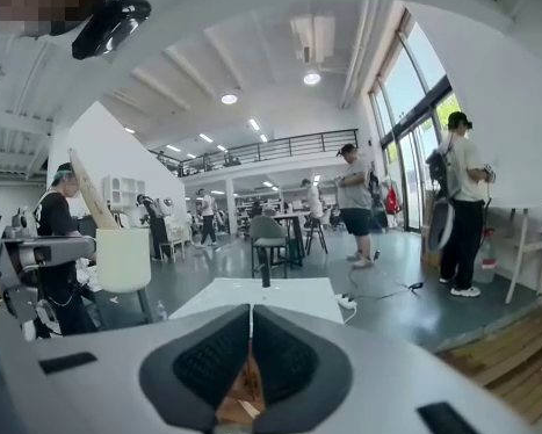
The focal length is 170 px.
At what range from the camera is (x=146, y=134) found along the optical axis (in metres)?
7.09

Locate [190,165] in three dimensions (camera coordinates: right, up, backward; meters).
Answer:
(-3.509, 2.294, -7.076)

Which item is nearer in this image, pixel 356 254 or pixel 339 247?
pixel 356 254

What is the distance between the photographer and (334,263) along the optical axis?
8.304 ft

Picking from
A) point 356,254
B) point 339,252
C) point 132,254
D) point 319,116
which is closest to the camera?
point 132,254

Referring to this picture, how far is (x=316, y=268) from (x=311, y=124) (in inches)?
238.22

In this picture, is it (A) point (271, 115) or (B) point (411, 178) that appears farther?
(A) point (271, 115)

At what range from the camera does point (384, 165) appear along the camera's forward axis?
494.3 cm

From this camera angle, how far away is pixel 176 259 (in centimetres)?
330.6

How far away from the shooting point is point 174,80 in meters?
5.03

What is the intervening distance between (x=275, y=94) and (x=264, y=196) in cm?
435.1

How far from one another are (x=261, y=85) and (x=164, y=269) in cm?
747.0

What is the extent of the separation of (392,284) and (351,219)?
1039mm

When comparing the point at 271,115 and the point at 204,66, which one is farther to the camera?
the point at 271,115

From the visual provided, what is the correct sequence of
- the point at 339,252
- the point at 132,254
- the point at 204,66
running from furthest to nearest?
the point at 204,66 → the point at 339,252 → the point at 132,254

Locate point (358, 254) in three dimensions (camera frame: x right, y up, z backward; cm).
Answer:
(135.8, -58.4, -258.1)

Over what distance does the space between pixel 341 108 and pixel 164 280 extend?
7952 mm

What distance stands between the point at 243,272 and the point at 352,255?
1710 mm

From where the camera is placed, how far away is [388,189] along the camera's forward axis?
4.17 m

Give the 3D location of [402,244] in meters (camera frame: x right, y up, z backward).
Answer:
(2.589, -0.535, -3.045)

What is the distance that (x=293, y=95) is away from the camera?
6.30 m

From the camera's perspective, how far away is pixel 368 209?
2248mm

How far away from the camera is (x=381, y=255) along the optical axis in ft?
8.54
